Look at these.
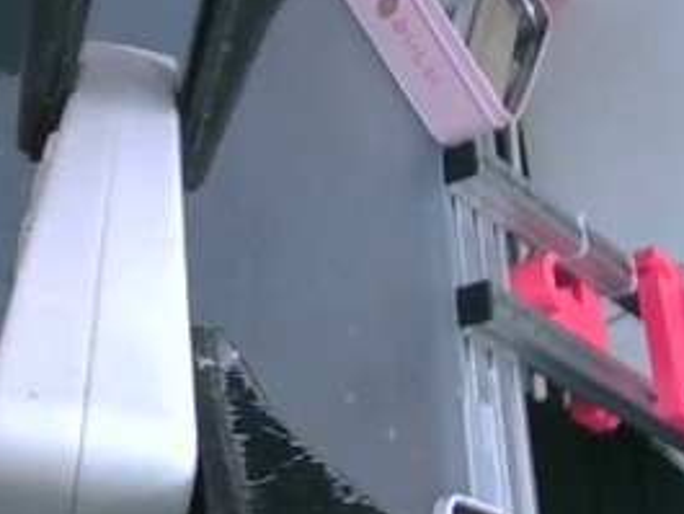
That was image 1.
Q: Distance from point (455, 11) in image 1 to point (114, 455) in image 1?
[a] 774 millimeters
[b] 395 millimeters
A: a
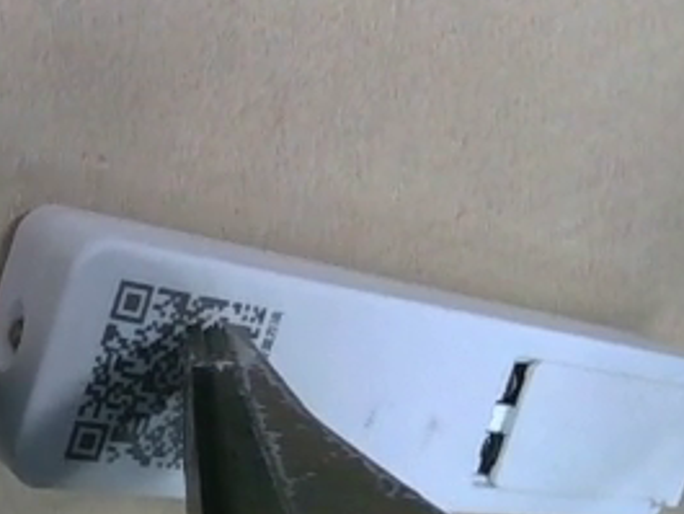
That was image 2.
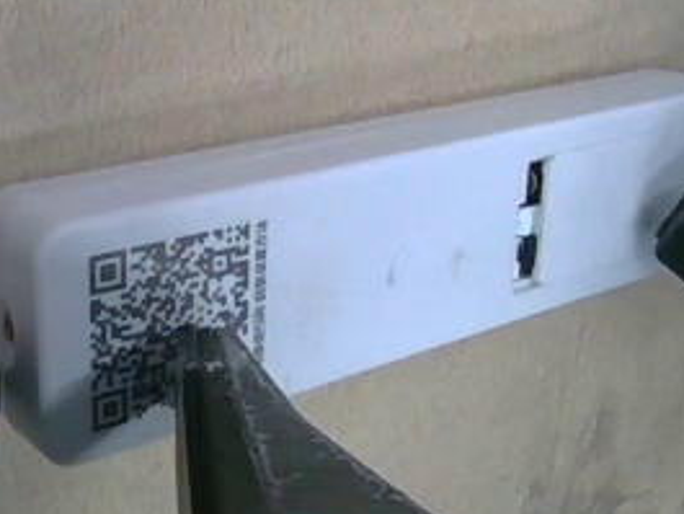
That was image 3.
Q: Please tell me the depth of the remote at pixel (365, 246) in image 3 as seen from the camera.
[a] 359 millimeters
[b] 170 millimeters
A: b
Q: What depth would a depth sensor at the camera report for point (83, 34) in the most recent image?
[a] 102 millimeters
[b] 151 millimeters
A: b
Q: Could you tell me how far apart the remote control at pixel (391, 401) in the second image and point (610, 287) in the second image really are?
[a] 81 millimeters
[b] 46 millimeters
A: a
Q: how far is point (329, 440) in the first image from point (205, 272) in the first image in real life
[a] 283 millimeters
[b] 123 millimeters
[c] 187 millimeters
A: b
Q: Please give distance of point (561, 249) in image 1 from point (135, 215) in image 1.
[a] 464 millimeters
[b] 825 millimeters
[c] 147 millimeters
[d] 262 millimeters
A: b
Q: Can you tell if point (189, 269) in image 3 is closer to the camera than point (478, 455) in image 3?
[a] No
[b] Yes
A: b
